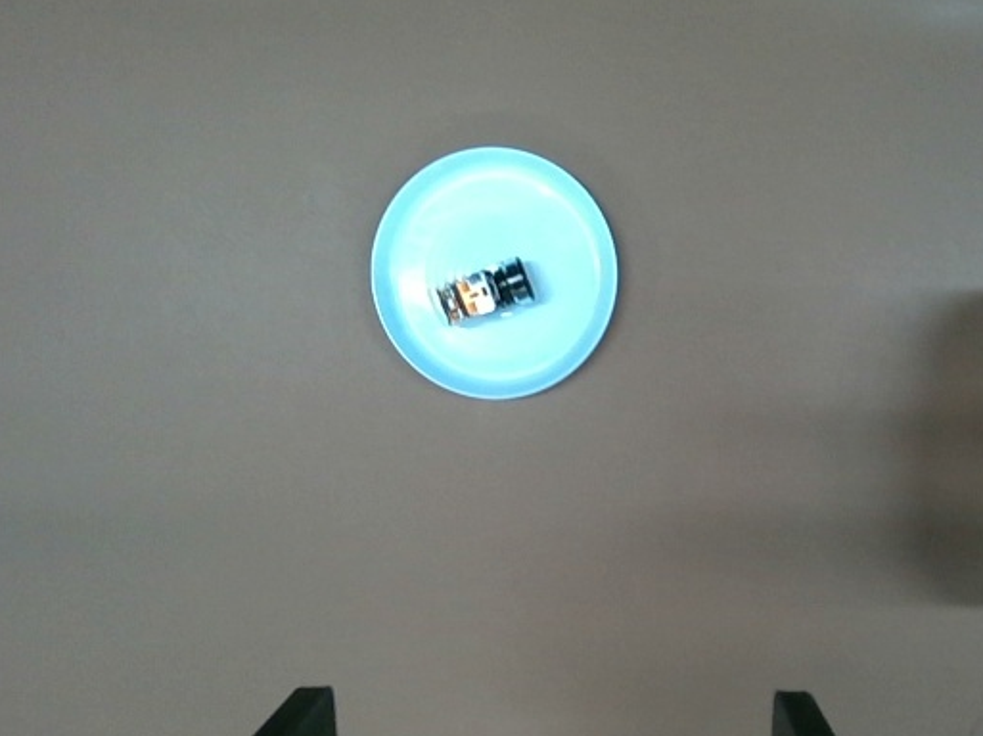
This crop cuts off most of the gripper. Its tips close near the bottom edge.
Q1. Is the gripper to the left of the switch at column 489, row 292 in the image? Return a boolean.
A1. false

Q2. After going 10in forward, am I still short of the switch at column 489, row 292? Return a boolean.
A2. true

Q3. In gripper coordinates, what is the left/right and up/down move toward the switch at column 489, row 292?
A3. 2.8in to the left and 5.7in up

